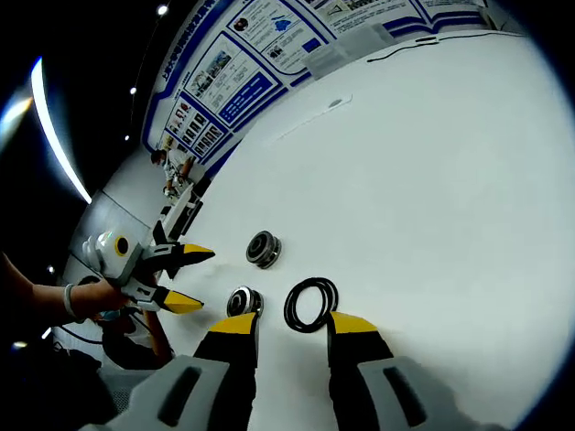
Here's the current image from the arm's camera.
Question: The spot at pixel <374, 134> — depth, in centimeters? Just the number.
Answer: 22.6

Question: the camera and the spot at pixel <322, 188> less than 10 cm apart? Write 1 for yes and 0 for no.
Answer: 0

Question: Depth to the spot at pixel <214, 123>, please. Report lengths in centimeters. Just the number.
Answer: 262.7

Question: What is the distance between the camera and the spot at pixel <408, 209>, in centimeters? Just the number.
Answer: 13.5

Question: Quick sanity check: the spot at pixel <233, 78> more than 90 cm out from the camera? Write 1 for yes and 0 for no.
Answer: 1

